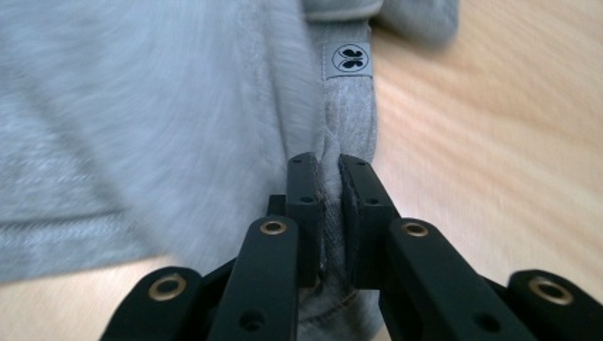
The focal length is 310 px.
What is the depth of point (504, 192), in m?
0.123
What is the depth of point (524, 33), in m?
0.162
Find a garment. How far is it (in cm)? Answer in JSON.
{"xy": [167, 95], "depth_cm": 11.8}
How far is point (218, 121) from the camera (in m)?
0.111
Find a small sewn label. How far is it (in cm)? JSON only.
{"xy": [346, 56], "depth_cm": 13.0}
